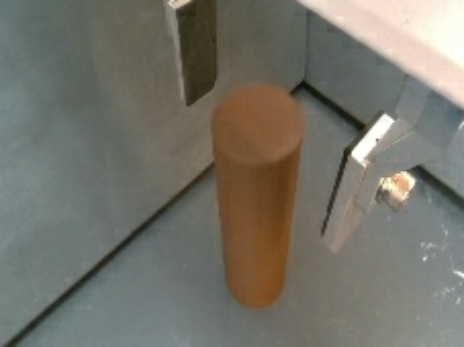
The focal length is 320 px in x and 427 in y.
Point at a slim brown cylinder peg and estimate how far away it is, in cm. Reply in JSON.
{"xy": [256, 129], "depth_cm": 13.6}
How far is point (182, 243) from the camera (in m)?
0.232
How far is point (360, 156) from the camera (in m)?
0.108
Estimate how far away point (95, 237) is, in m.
0.217
